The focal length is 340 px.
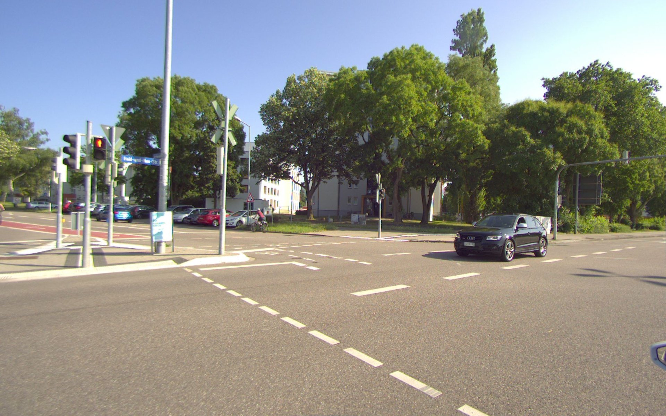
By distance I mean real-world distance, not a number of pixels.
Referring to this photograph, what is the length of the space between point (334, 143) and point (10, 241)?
28.6 m

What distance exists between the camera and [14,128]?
5761 centimetres

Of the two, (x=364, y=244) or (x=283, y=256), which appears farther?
(x=364, y=244)

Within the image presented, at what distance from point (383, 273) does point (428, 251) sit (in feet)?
18.5

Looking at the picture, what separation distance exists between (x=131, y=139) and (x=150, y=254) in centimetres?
5696

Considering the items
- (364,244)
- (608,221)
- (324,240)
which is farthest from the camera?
(608,221)

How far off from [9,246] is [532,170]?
31.6 meters

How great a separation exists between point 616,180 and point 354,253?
45.6 m

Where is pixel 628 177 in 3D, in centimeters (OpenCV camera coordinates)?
(3587, -389, 4187)

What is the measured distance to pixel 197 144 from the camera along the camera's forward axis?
5712 cm

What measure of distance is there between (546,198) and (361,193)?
89.6ft

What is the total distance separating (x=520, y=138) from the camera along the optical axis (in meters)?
27.6

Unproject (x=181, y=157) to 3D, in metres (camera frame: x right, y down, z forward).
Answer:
(-26.00, -8.59, 57.81)

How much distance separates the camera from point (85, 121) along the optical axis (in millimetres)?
8313

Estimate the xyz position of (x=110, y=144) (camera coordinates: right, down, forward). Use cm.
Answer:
(-871, -246, 1321)

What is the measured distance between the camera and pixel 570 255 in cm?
1353

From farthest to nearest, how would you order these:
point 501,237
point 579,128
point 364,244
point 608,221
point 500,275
1. point 608,221
2. point 579,128
3. point 364,244
4. point 501,237
5. point 500,275

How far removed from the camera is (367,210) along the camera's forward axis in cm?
6389

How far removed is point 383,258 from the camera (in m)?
11.0

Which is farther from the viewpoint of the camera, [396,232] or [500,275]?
[396,232]

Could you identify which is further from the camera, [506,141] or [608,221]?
[608,221]

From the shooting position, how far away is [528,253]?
1361 cm

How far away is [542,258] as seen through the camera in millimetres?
12189
